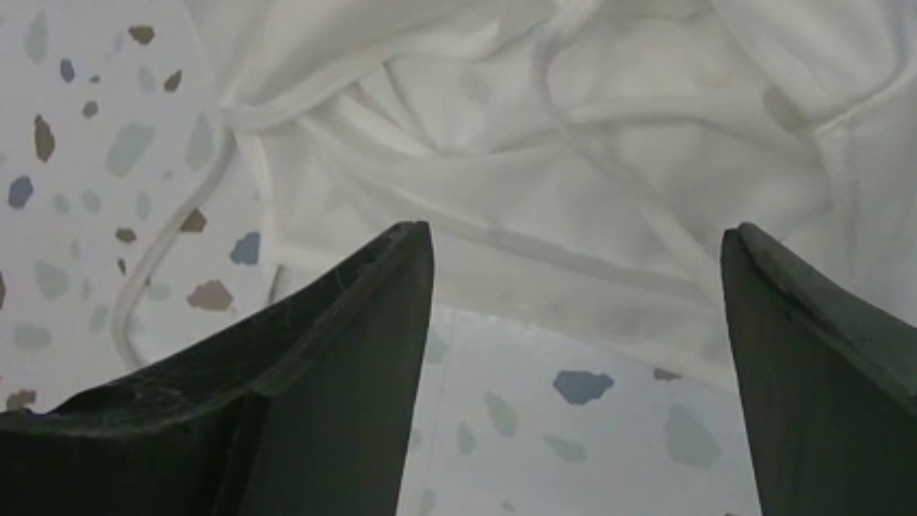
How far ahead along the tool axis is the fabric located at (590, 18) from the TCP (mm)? About 87 millimeters along the axis.
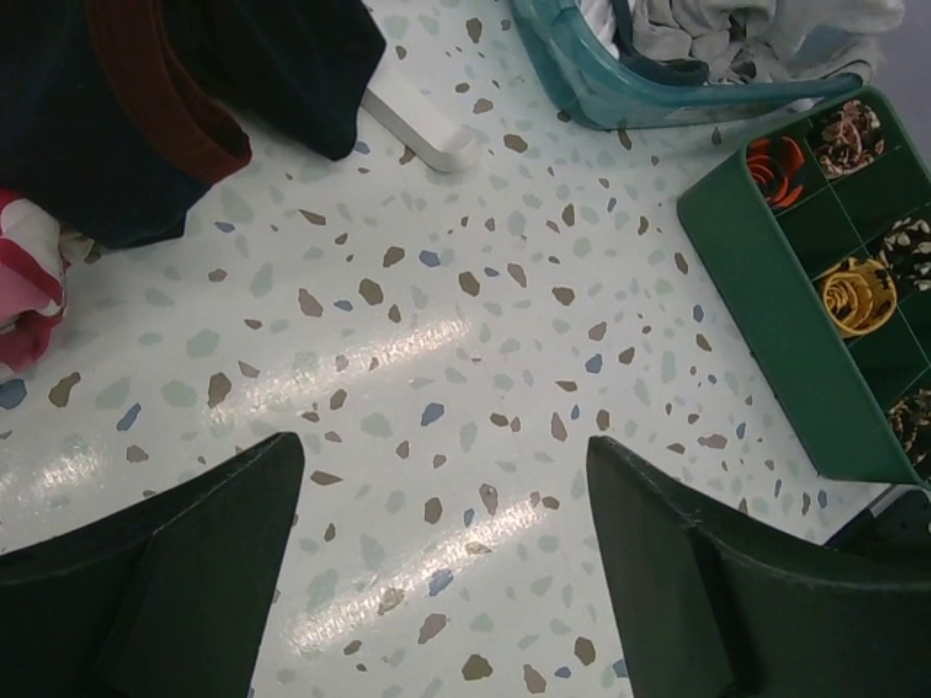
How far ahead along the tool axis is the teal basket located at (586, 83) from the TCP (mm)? About 352 millimeters along the axis.
